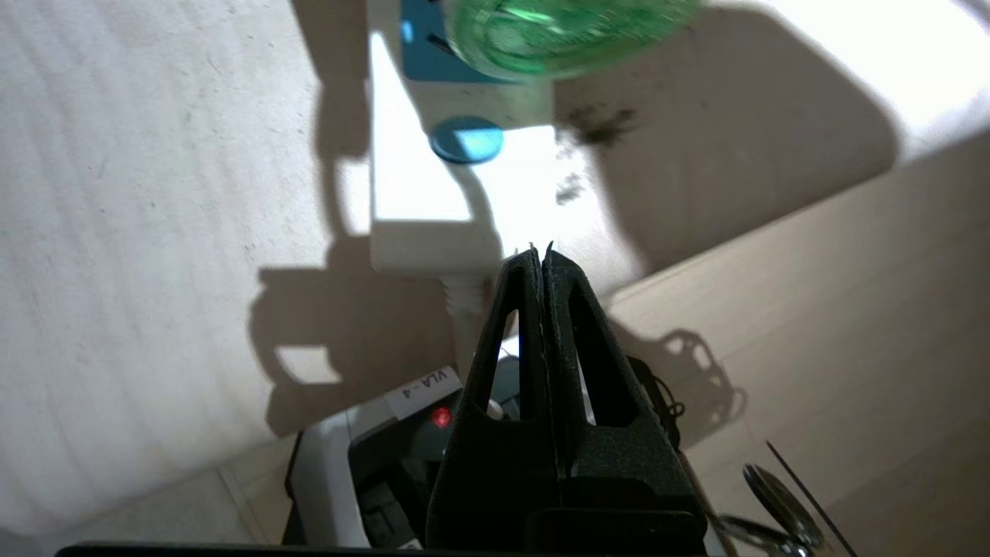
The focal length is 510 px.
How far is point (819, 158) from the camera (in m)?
0.202
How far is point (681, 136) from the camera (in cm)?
18.9
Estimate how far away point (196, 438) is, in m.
0.168
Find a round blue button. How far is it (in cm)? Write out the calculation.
Pixel: (465, 138)
Edge pixels: (430, 139), (503, 139)
Span in pixels = 503 - 430 = 73 px
True span: about 2.0 cm
Depth = focal length * true span / span in pixels = 510 * 2.0 / 73 = 14.0 cm
